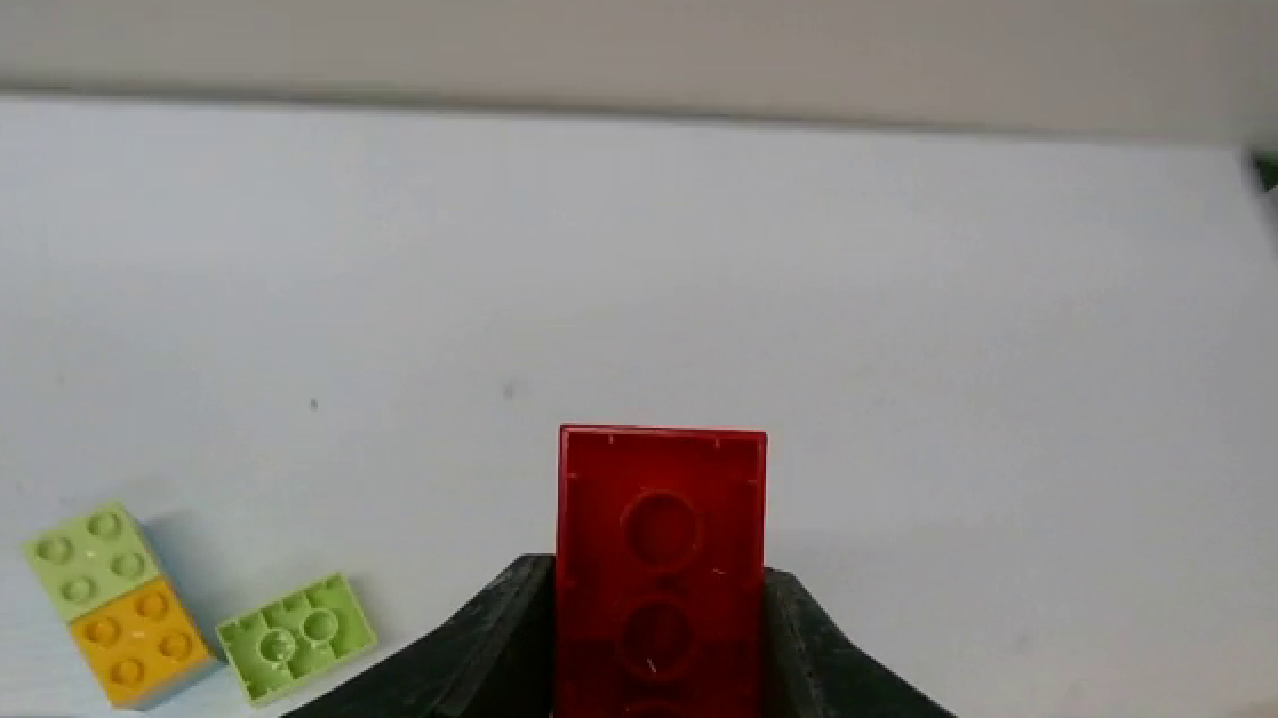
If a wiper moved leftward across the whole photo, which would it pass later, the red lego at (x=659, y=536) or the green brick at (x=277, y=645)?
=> the green brick
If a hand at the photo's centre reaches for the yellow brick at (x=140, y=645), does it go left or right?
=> left
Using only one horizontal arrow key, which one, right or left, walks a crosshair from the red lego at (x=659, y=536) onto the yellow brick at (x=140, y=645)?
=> left
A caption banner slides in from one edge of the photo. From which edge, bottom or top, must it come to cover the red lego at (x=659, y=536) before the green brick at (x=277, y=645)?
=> top
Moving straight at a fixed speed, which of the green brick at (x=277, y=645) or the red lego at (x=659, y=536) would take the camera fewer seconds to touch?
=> the red lego
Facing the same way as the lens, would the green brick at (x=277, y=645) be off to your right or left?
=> left
